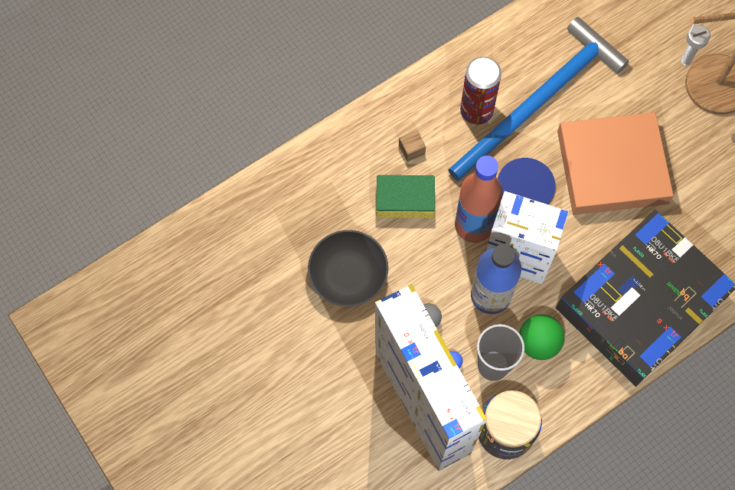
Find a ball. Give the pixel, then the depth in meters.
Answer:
(542, 337), 1.706 meters

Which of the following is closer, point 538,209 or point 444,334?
point 538,209

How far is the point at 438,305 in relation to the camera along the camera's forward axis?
1791 mm

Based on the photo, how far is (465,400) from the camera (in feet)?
4.824

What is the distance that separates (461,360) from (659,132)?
1.560ft

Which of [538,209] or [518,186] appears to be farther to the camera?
[518,186]

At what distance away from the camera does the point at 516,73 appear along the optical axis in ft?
6.288

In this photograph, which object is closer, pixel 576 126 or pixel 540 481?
pixel 576 126

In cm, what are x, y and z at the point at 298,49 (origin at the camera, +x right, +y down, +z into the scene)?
(-16.8, -47.9, 292.3)

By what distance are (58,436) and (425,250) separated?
1179mm

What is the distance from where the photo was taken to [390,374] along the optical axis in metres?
1.707

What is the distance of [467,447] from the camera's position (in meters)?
1.625

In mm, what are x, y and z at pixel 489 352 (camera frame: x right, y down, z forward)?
(180, 159, 1763)

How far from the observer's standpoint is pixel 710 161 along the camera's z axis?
186.4 centimetres

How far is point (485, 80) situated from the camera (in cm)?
176.4

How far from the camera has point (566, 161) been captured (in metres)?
1.834

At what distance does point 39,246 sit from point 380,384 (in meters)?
1.291

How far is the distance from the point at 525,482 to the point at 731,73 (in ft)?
3.492
